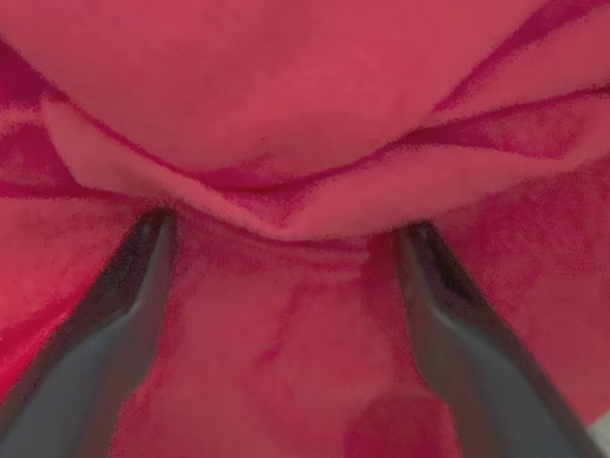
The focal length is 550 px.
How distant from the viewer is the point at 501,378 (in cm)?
7.4

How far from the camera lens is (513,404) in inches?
2.80

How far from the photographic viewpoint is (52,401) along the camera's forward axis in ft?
0.215

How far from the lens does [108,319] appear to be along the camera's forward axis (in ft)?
0.249
